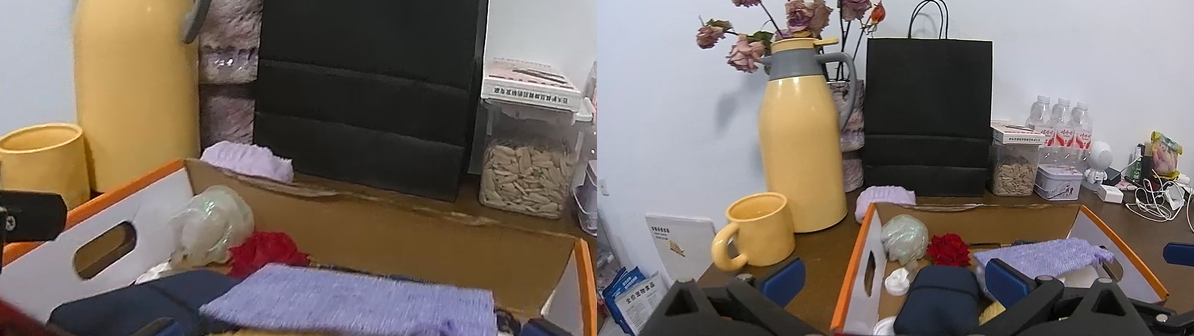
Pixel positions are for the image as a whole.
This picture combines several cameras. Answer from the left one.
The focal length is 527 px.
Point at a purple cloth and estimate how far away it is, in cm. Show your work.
Pixel: (355, 305)
Edges: (225, 293), (497, 320)
Size in pixels = √((497 - 225)² + (320 - 293)²) = 273 px
True size ≈ 14.0 cm
Depth = focal length × true size / size in pixels = 527 × 14.0 / 273 = 27.0 cm
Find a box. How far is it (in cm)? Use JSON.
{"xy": [584, 280], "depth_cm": 29.3}
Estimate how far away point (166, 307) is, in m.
0.286
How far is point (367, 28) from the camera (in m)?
0.547
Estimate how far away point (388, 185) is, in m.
0.589
